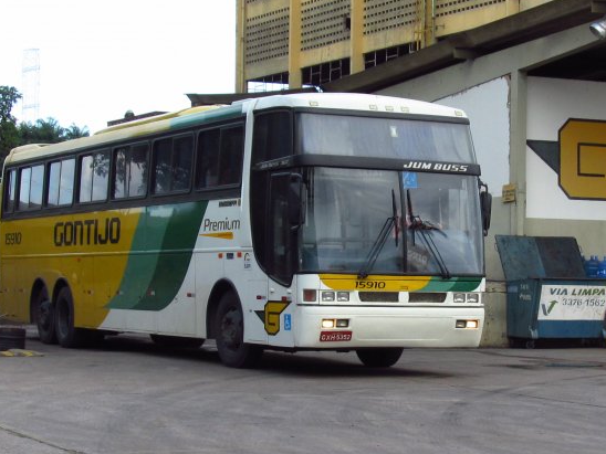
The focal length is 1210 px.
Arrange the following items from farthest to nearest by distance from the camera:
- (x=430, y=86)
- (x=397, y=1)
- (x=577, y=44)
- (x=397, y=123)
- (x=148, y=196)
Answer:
(x=397, y=1), (x=430, y=86), (x=577, y=44), (x=148, y=196), (x=397, y=123)

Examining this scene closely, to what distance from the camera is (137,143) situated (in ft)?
60.5

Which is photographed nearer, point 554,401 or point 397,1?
point 554,401

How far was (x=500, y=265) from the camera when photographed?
79.2 ft

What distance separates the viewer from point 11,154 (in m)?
23.2

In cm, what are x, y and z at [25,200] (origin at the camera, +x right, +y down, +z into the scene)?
(-510, -49, 2226)

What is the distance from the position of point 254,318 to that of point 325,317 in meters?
1.32

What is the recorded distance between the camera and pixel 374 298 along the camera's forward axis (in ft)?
47.3

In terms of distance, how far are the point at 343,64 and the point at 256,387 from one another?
1281 inches

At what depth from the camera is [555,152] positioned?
80.2 ft

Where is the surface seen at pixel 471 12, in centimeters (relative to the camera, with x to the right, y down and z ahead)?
(539, -686, 3847)

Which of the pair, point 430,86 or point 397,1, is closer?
point 430,86

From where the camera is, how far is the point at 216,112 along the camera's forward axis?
1645cm

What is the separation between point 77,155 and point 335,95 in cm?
678

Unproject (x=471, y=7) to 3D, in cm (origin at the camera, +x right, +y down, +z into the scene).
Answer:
(539, -704, 3850)

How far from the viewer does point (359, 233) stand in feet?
47.5

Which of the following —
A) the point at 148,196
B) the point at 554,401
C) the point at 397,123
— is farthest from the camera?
the point at 148,196

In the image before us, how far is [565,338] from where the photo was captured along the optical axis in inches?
882

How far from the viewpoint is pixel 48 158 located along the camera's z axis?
2151 cm

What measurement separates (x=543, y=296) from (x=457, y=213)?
23.8ft

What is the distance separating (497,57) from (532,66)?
3.96 feet

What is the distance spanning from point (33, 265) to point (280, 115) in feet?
27.9

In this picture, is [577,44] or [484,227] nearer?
[484,227]
